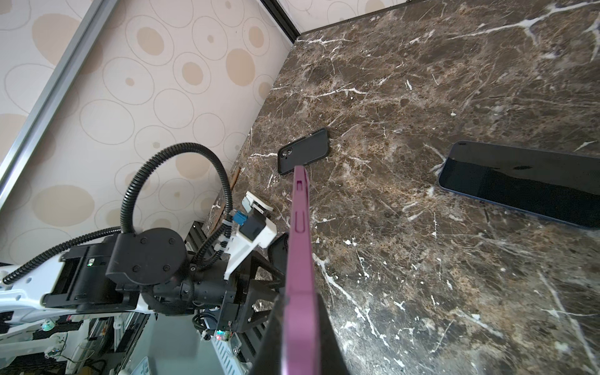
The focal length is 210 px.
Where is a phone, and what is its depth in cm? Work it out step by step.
Location: (547, 184)
Opposite edges: (518, 210), (527, 148)
Apparent size = sqrt((527 - 518)**2 + (210 - 148)**2) = 63 px
True size ~ 7.1 cm
Depth = focal length * true size / apparent size = 210 * 7.1 / 63 = 23.7 cm
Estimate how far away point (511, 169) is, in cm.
25.4
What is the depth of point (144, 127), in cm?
58.6
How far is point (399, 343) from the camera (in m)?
0.27
